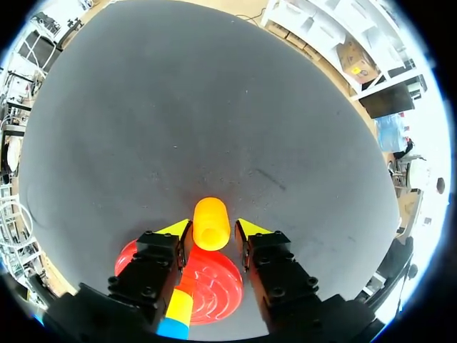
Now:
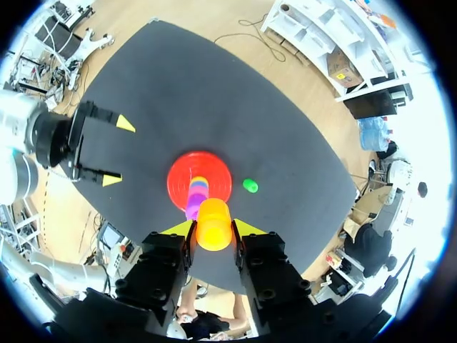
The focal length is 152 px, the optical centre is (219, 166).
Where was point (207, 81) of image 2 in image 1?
[169, 60]
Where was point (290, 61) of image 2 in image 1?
hidden
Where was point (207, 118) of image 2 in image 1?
[168, 152]
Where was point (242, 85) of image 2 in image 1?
[254, 62]
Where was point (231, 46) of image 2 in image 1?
hidden
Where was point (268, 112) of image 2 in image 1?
[318, 125]
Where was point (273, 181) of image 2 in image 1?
[318, 262]
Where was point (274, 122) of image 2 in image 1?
[331, 147]
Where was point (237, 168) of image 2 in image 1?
hidden
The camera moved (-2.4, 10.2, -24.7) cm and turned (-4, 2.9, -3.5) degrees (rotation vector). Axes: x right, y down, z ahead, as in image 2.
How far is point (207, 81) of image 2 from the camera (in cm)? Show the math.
Same point in image 1: (169, 60)
Lens distortion: too large to triangulate
Estimated depth ≈ 37.4 cm
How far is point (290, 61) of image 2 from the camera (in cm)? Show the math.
Same point in image 1: hidden, so can't triangulate
Estimated depth ≈ 110.2 cm
